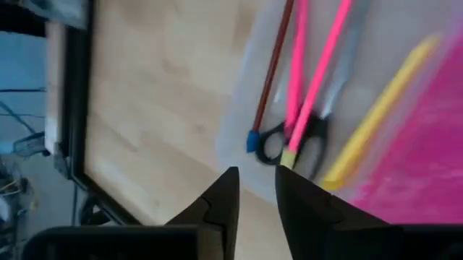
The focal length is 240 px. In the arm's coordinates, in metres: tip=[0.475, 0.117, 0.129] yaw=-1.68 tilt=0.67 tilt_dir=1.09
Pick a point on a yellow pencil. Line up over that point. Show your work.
Yellow pencil: pixel (376, 118)
Going straight down, the gripper lands at: (323, 141)
Gap right in the image ≈ 0.037 m
Gap up in the image ≈ 0.020 m
Image right, in the arm's axes = (cos(yaw), sin(yaw)) = (cos(-1.68), sin(-1.68)) = (-0.109, -0.994)
Image up, in the arm's axes = (-sin(yaw), cos(yaw)) = (0.994, -0.109)
Move = gap right × image right + gap up × image up = 0.037 × (-0.109, -0.994) + 0.020 × (0.994, -0.109) = (0.016, -0.039) m
Goal = tip + move = (0.475, 0.117) + (0.016, -0.039) = (0.491, 0.078) m
Length of the move = √(0.016² + (-0.039)²) = 0.042 m
Lined up before moving (within 0.02 m)? 0.042 ≥ 0.02, so no
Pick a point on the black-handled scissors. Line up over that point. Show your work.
Black-handled scissors: pixel (316, 128)
Going straight down, the gripper lands at: (323, 141)
Gap right in the image ≈ -0.006 m
Gap up in the image ≈ 0.010 m
Image right, in the arm's axes = (cos(yaw), sin(yaw)) = (cos(-1.68), sin(-1.68)) = (-0.109, -0.994)
Image up, in the arm's axes = (-sin(yaw), cos(yaw)) = (0.994, -0.109)
Move = gap right × image right + gap up × image up = -0.006 × (-0.109, -0.994) + 0.010 × (0.994, -0.109) = (0.011, 0.005) m
Goal = tip + move = (0.475, 0.117) + (0.011, 0.005) = (0.486, 0.122) m
Length of the move = √(0.011² + 0.005²) = 0.012 m
Lined up before moving (within 0.02 m)? 0.012 < 0.02, so yes
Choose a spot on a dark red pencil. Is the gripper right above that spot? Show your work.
Dark red pencil: pixel (270, 73)
Going straight down, the gripper lands at: (323, 141)
Gap right in the image ≈ -0.053 m
Gap up in the image ≈ 0.061 m
Image right, in the arm's axes = (cos(yaw), sin(yaw)) = (cos(-1.68), sin(-1.68)) = (-0.109, -0.994)
Image up, in the arm's axes = (-sin(yaw), cos(yaw)) = (0.994, -0.109)
Move = gap right × image right + gap up × image up = -0.053 × (-0.109, -0.994) + 0.061 × (0.994, -0.109) = (0.066, 0.046) m
Goal = tip + move = (0.475, 0.117) + (0.066, 0.046) = (0.541, 0.163) m
Length of the move = √(0.066² + 0.046²) = 0.080 m
Lined up (within 0.02 m)? 0.080 ≥ 0.02, so no
